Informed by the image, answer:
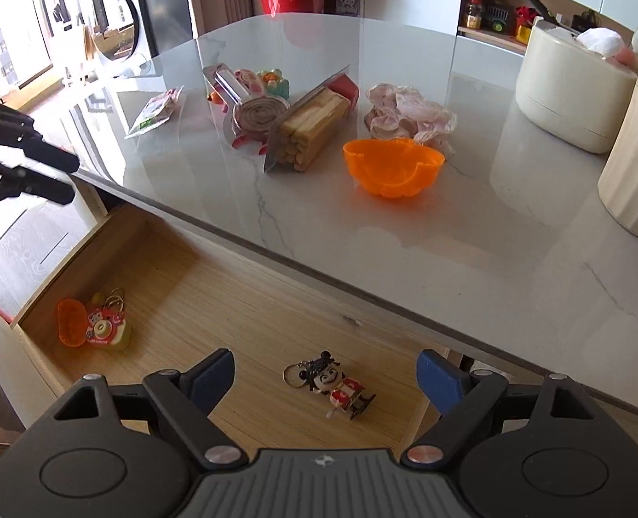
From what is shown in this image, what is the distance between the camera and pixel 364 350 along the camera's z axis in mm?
335

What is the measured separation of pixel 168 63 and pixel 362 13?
4.139 feet

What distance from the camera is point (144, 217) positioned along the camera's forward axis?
41.7cm

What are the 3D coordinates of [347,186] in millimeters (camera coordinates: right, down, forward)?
(21, -54, 251)

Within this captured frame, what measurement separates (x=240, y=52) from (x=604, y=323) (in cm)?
57.3

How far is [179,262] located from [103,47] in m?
2.27

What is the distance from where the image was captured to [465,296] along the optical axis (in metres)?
0.19

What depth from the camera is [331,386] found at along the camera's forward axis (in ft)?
1.02

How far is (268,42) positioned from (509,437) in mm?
607

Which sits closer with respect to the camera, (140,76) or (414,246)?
(414,246)

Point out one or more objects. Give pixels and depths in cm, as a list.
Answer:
- marble tabletop (480, 247): 21.5 cm
- pink camera-shaped charm (106, 328): 34.1 cm
- orange pumpkin cup (393, 172): 22.8 cm
- biscuit-stick box (313, 128): 22.0 cm
- snack packet (156, 110): 34.7 cm
- swirl lollipop (260, 116): 25.2 cm

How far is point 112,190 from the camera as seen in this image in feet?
0.91

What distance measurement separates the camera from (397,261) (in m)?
0.21

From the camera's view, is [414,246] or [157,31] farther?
[157,31]

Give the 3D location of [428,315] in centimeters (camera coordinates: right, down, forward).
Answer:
(6.1, 3.1, 18.3)

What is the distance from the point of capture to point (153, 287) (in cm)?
39.3

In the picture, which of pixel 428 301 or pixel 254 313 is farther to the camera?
pixel 254 313

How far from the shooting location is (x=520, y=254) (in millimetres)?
208
